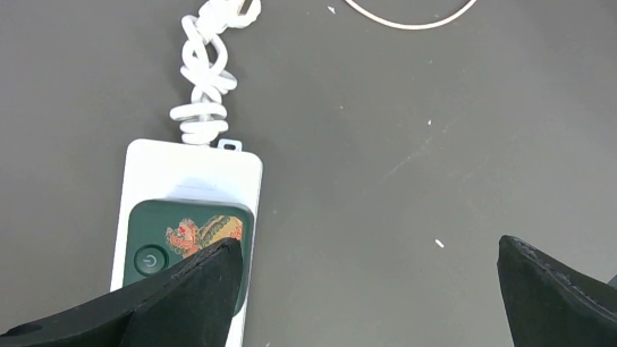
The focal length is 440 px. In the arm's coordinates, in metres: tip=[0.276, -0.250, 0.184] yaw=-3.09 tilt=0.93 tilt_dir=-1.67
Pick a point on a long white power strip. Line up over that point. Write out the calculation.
Long white power strip: at (189, 179)
Going straight down, the gripper lands at: (324, 230)
Offset right in the picture ~ -0.084 m
Offset up in the picture ~ 0.032 m
Picture right, in the arm's axes = (cos(yaw), sin(yaw)) = (cos(-3.09), sin(-3.09)) = (-0.999, -0.052)
Picture up, in the arm's axes = (-sin(yaw), cos(yaw)) = (0.052, -0.999)
Move = offset right * picture right + offset up * picture up = -0.084 * (-0.999, -0.052) + 0.032 * (0.052, -0.999) = (0.086, -0.028) m
Target = tip + move = (0.276, -0.250) + (0.086, -0.028) = (0.362, -0.278) m
Distance to move = sqrt(0.086**2 + (-0.028)**2) = 0.090 m
Lined up to begin with (within 0.02 m)? 0.090 >= 0.02, so no
